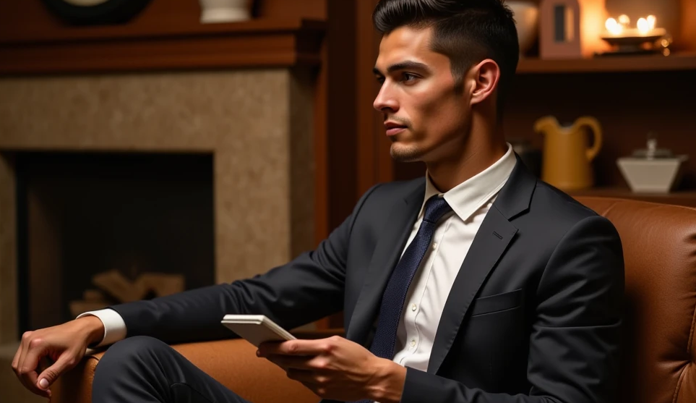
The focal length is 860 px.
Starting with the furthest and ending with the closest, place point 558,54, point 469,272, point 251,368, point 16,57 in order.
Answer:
point 16,57, point 558,54, point 251,368, point 469,272

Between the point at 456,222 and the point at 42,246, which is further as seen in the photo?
the point at 42,246

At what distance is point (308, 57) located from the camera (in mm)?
2552

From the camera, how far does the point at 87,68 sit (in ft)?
9.45

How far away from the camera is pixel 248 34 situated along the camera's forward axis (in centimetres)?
259

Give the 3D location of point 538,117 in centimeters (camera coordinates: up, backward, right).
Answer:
(26, -263, 58)

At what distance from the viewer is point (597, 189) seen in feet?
7.96

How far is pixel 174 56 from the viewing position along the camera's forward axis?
8.95 ft

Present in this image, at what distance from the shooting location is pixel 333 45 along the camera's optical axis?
2586mm

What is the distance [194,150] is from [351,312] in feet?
4.07

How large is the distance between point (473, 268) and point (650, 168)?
40.4 inches

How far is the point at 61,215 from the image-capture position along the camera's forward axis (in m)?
3.37

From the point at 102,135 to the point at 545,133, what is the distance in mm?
1472

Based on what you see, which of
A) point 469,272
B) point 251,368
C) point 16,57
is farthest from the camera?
point 16,57

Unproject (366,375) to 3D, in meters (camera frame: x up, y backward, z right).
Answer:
(-0.26, -1.30, 0.03)

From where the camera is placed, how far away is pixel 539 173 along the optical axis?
101 inches

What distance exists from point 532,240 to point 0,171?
237 centimetres

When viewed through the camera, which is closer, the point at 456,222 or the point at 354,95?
the point at 456,222

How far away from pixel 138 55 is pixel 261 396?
145 centimetres

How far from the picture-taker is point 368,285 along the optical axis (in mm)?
1659

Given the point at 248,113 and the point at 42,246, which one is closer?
the point at 248,113

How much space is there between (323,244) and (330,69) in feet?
2.82

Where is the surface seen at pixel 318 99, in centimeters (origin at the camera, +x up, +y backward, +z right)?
(31, -262, -9)
